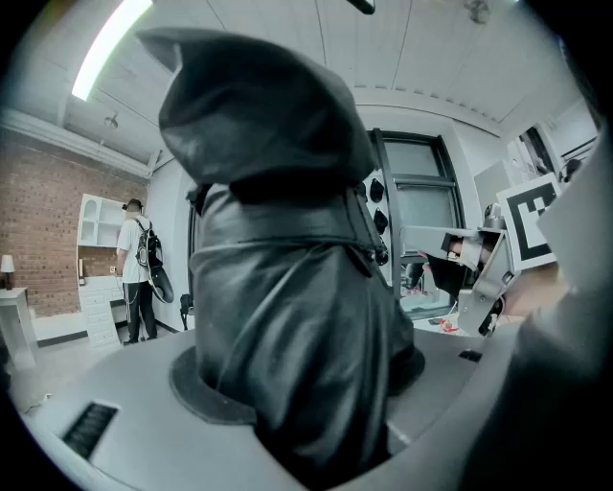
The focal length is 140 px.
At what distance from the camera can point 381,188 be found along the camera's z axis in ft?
4.252

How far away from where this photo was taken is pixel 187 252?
1749 mm

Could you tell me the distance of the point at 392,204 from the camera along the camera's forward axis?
123.9 cm

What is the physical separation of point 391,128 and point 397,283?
5.700 feet

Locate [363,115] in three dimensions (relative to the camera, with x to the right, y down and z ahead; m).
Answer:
(0.630, -1.387, 1.168)

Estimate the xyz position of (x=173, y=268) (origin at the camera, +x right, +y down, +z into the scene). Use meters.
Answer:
(-1.740, 0.302, 1.528)

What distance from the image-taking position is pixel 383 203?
1.325 meters

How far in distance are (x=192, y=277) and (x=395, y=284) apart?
260.1 centimetres

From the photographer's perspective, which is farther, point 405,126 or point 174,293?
point 174,293

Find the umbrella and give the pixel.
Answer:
[287, 287]

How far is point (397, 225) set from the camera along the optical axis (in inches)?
48.12

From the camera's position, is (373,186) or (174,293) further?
(174,293)

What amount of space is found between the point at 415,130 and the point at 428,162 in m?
0.415

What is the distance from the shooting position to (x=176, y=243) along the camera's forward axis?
5.187 ft

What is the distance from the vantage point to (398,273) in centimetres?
122.5

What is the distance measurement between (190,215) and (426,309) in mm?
3338

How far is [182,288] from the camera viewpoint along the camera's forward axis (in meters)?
1.636
